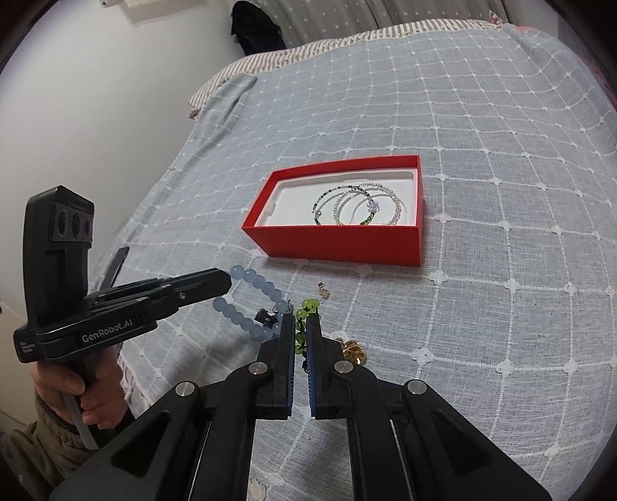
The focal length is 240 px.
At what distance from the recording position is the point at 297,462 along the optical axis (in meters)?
0.138

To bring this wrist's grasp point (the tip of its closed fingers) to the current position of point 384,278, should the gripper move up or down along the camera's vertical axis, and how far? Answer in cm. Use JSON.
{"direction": "up", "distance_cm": 2.0}

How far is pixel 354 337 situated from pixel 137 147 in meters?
1.863

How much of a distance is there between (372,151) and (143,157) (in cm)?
171.7

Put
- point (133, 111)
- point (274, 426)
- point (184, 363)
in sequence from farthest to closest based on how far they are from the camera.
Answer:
1. point (133, 111)
2. point (184, 363)
3. point (274, 426)

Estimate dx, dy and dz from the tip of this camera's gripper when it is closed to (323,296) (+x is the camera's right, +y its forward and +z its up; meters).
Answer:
(0.020, 0.098, 0.002)

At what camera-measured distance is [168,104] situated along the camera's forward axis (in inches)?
53.53

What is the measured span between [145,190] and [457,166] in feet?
5.923

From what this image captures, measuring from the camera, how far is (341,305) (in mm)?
214

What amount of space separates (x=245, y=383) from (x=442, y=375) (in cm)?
14.6

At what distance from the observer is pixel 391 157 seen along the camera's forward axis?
8.23 inches

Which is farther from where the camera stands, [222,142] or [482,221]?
[222,142]

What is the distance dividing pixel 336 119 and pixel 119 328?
0.527m

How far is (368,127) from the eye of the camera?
37.5 centimetres

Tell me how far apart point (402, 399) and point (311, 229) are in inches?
6.58

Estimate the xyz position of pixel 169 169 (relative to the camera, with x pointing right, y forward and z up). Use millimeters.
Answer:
(-561, 828, 386)

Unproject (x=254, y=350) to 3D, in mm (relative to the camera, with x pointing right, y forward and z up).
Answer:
(-48, 220, -88)

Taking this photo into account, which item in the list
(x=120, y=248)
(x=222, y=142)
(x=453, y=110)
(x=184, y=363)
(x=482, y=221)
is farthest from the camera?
(x=222, y=142)

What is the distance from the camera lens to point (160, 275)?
0.387 m

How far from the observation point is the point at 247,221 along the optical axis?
259 millimetres

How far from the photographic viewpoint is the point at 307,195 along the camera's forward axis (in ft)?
0.854

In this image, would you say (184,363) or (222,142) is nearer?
(184,363)

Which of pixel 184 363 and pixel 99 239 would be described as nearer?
pixel 184 363

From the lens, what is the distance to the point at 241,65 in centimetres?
80.3

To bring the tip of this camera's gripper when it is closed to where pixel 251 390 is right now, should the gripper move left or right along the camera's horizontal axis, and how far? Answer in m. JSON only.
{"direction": "left", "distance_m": 0.018}

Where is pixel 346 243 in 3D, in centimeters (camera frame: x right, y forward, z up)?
(4.0, 21.0, 1.6)

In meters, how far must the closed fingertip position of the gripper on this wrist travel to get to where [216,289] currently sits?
0.076
